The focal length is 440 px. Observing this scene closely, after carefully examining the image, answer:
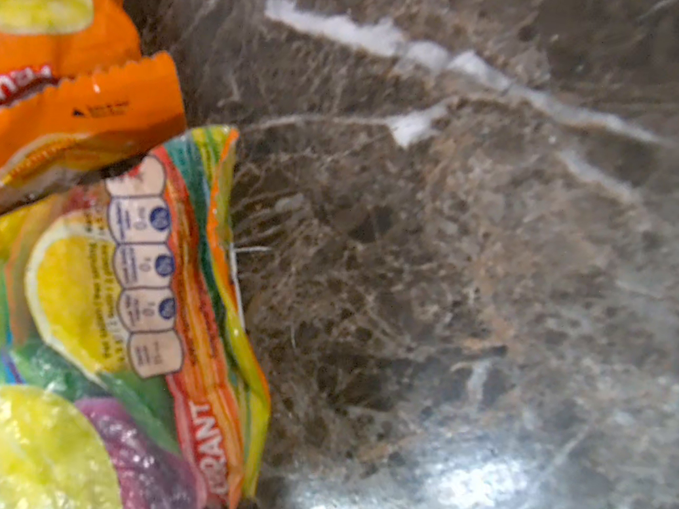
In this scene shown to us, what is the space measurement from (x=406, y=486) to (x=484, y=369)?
0.107 ft

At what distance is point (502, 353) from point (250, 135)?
74 millimetres

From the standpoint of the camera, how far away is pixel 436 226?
0.11 meters

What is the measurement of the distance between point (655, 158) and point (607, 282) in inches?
0.97

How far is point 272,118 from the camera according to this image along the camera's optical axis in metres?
0.10

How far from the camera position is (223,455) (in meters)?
0.08

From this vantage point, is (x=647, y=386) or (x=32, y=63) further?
(x=647, y=386)

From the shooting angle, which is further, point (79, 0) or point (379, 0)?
point (379, 0)

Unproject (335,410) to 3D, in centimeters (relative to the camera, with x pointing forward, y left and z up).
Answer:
(11.0, 0.2, -3.6)

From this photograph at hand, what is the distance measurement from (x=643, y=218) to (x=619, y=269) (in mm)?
11

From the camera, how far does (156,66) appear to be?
7.8cm

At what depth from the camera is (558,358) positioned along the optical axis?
4.35 inches

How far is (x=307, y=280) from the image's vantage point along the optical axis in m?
0.11

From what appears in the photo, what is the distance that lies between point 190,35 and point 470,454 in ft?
0.37

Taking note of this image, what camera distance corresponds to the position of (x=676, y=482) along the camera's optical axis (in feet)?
0.37

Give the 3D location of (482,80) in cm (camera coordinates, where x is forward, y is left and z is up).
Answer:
(10.5, -2.8, 3.4)

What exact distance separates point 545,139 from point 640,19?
0.085ft

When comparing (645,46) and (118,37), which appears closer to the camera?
(118,37)

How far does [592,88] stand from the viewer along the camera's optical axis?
106mm

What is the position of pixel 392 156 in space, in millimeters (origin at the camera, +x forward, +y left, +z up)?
(106, -11, 20)

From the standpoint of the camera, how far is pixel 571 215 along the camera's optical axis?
10.8cm
